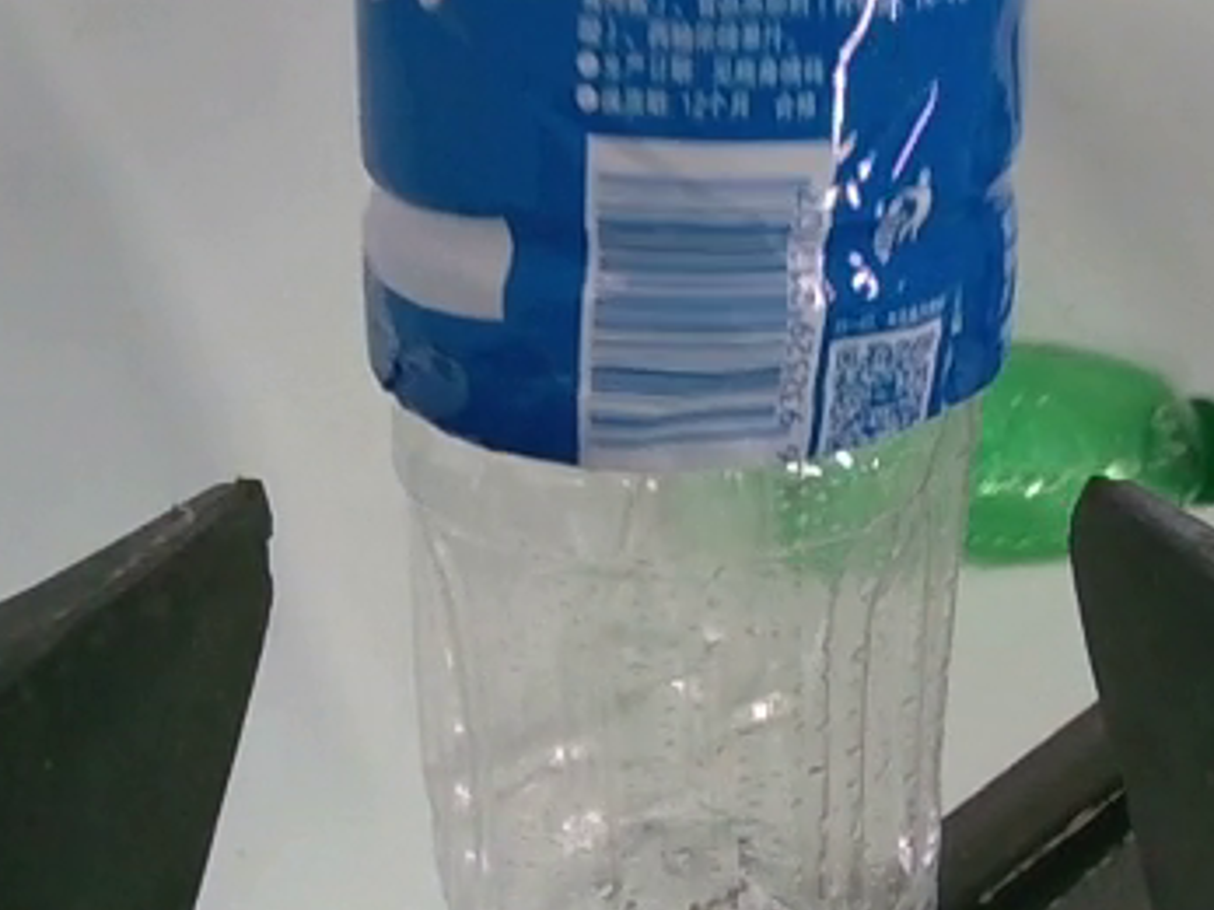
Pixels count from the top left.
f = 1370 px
[request] An instruction says 'move ___ from the green bottle at (x=1068, y=418) to reach the barcode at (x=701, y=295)' in the camera's view. Which word would make it wrong, right or left?
[reply] Right.
[request] To bring the camera into contact with one of the barcode or the green bottle at (x=1068, y=418), which needs more travel?
[reply] The green bottle.
[request] With depth measured from the camera, does `depth(the green bottle at (x=1068, y=418)) < depth(the barcode)` hold?
[reply] No.
[request] Which half of the photo, right or left, would you crop off to keep the green bottle at (x=1068, y=418)?
[reply] Left.
